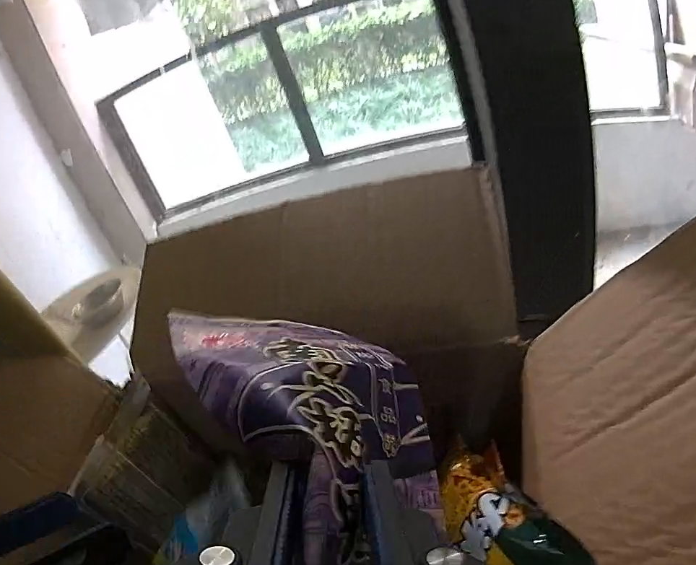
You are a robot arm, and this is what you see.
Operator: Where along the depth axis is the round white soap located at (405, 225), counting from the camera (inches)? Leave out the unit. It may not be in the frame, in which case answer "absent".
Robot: absent
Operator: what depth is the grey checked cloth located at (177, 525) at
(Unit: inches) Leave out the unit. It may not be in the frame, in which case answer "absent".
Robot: absent
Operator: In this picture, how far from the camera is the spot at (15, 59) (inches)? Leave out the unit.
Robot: 47.9
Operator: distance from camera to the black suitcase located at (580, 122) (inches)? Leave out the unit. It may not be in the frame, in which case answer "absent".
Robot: absent
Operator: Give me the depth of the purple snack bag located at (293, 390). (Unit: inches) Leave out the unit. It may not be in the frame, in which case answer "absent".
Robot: 4.8
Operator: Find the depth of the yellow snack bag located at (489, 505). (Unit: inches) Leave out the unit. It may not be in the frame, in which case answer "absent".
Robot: 6.3
